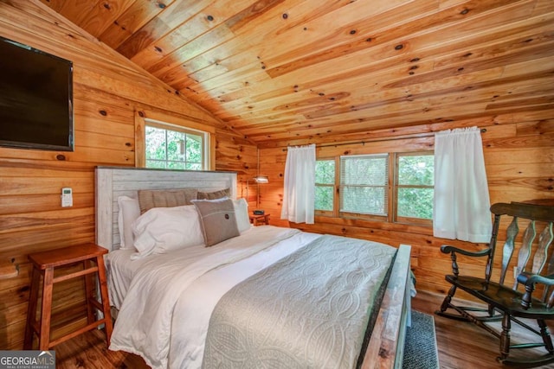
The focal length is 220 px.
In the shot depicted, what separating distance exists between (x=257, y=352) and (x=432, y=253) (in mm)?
2532

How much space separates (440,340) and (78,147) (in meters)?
3.37

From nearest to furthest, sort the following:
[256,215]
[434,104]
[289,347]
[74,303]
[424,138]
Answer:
[289,347] → [74,303] → [434,104] → [424,138] → [256,215]

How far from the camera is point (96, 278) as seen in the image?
1.92 metres

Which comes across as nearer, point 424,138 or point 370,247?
point 370,247

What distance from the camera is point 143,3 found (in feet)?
4.97

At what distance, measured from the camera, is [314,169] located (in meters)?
3.34

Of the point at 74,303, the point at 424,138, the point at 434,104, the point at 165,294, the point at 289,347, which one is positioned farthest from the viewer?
the point at 424,138

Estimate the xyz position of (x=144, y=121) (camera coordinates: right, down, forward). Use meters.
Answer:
(-1.38, -0.66, 2.34)

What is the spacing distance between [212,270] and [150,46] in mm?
1954

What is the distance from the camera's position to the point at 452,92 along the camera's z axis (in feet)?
6.66

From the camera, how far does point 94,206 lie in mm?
1944

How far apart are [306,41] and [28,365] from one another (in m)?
2.86

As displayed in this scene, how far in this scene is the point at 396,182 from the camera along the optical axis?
112 inches

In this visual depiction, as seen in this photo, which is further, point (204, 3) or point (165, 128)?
point (165, 128)

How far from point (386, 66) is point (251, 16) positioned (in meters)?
1.15

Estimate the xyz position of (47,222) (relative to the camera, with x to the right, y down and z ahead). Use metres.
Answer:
(-1.75, 0.29, 1.70)

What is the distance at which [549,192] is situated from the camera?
6.84 ft

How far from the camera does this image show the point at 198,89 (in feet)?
8.27

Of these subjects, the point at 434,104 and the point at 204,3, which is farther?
the point at 434,104

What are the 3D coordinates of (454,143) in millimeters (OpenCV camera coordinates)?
(1911, -448, 2406)

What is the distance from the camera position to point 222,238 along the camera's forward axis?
2029 mm

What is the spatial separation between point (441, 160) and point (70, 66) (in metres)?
3.56
